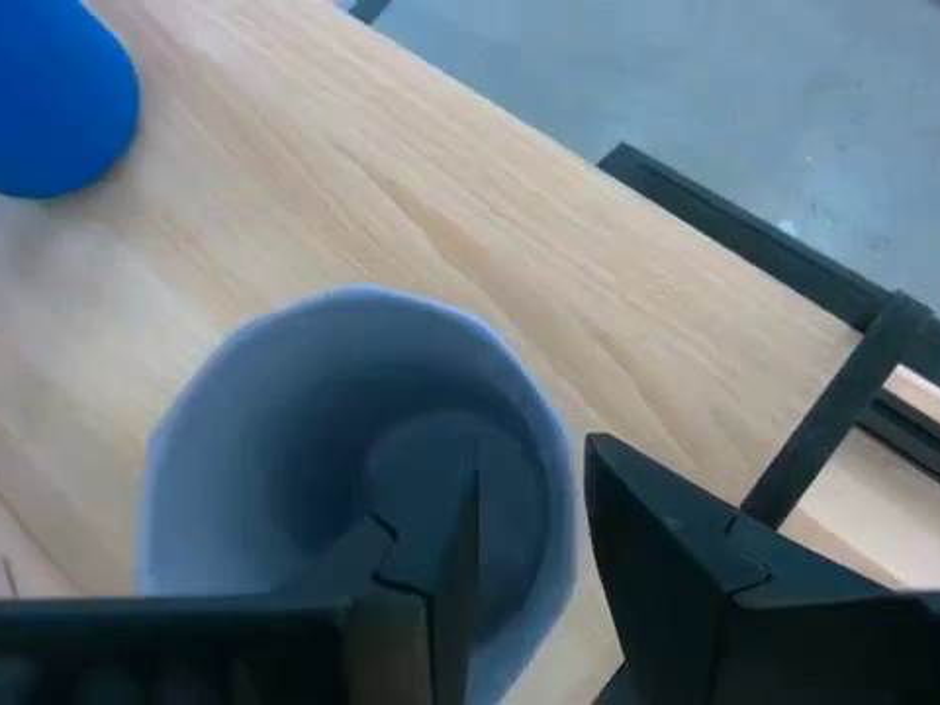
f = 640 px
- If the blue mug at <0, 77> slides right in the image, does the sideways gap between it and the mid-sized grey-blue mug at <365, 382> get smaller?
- Yes.
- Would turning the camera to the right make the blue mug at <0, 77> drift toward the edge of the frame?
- Yes.
